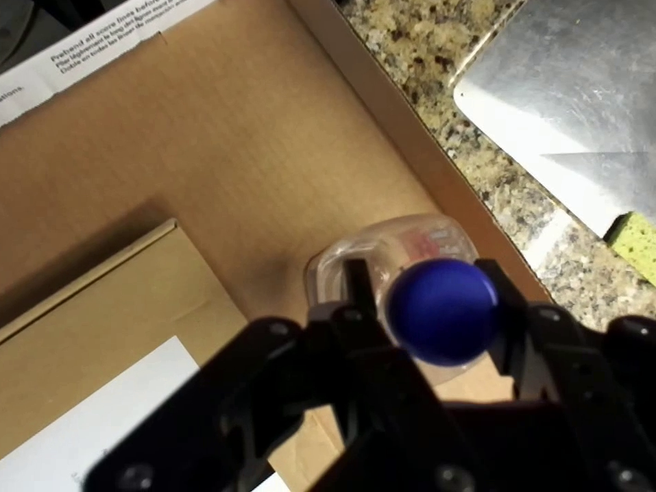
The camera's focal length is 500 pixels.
Q: Suppose the yellow sponge slid a tiny bit left within the picture. Would its on-screen distance from the blue cap seen at x=441, y=314 grow?
A: No.
Q: Compared with panning right, does panning the camera left carry more or less chance of the blue cap seen at x=441, y=314 blocking the middle of the view?
A: Less.
Q: To set a sponge in the same half of the image as the yellow sponge, should the robot put it in the right or left half?
A: Right.
